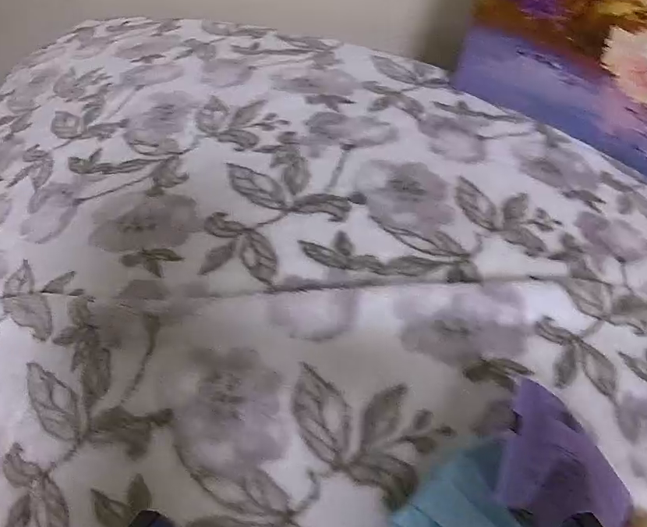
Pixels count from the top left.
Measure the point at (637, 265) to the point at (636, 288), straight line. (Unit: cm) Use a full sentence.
The vector from the point at (637, 265) to the point at (636, 288) has a length of 2.5 centimeters.
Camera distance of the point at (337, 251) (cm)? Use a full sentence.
The depth of the point at (337, 251) is 28.4 centimeters.
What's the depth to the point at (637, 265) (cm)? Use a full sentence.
The depth of the point at (637, 265) is 29.3 centimeters.
